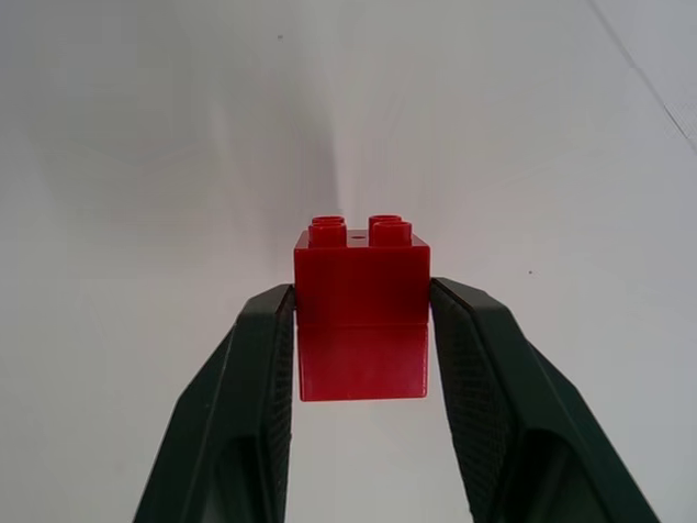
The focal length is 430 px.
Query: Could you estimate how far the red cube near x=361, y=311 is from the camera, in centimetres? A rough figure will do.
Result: 10
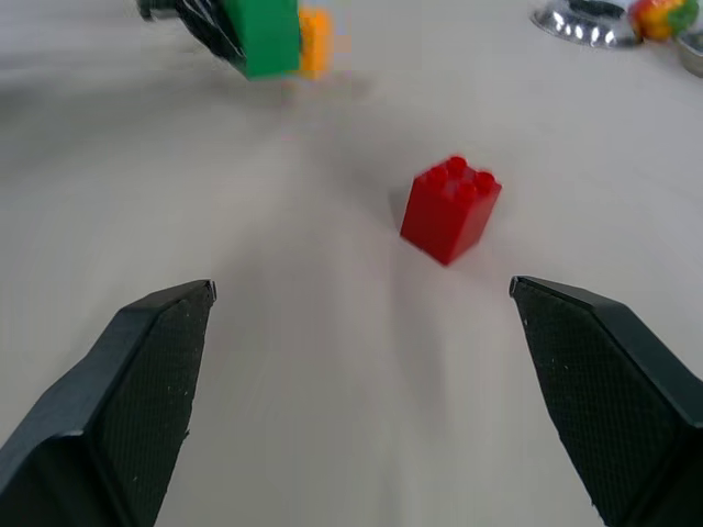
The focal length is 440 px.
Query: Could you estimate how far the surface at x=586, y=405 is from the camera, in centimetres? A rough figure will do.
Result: 7
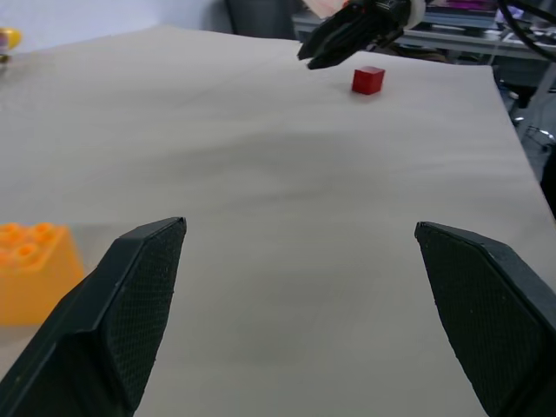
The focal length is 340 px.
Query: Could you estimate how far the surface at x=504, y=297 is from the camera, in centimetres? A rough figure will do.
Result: 6
